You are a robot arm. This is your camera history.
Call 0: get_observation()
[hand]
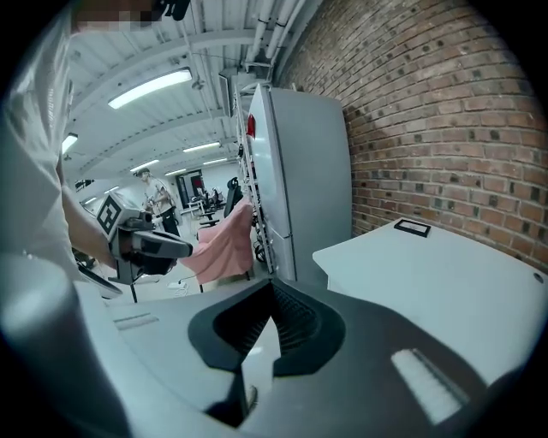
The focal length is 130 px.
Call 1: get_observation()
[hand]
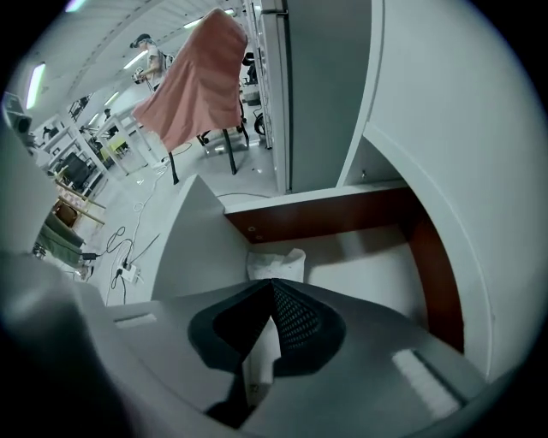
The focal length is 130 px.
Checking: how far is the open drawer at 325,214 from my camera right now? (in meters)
0.16 m, roughly.
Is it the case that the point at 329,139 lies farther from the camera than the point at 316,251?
Yes.
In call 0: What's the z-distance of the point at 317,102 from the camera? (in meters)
It's 0.60 m away.
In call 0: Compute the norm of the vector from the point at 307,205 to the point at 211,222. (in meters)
The distance is about 1.28 m.
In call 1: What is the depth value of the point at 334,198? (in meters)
The point at 334,198 sits about 0.13 m away.
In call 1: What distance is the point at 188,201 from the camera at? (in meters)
The camera is 0.10 m from the point at 188,201.
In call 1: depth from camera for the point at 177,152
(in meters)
Estimated at 1.27 m.
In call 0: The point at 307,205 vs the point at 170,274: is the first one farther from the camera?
No.
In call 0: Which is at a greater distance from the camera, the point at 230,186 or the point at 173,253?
The farther one is the point at 230,186.
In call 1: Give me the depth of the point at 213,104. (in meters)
It's 0.51 m away.
